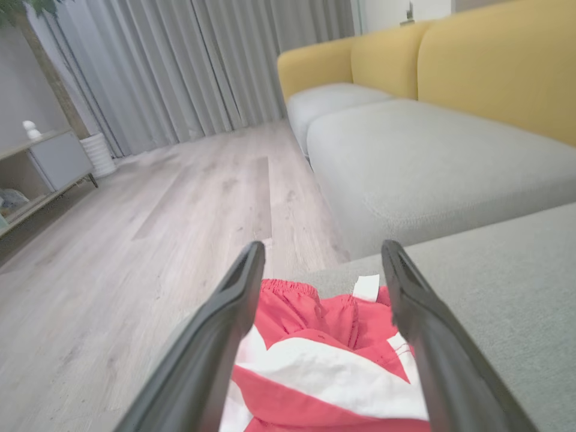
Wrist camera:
Query: What is the distance between the camera and the garment at (328, 360)? Give it in m. Number only.
Result: 0.19
Query: What is the distance between the camera and pixel (134, 70)? Give it in m. Number only.
Result: 3.26
Query: What is the distance between the camera and pixel (47, 70)? Give it in m. Number only.
Result: 2.59
Query: What is the distance between the camera and pixel (141, 143)? Give it in m. Number only.
Result: 3.59
Query: What is the distance between the camera and pixel (349, 86)? Give it in m. Number only.
Result: 2.18
